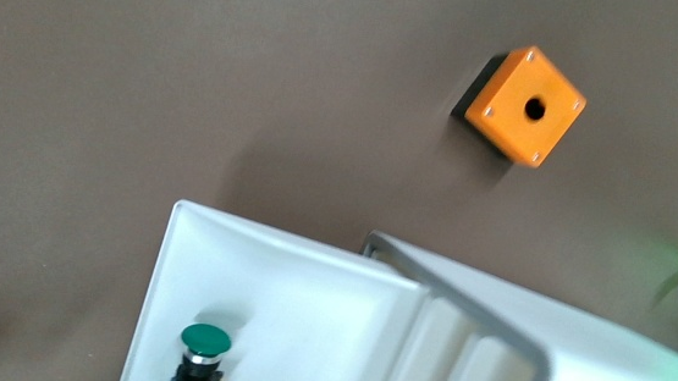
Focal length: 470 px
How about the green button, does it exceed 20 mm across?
Yes.
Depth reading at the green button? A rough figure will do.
361 mm.
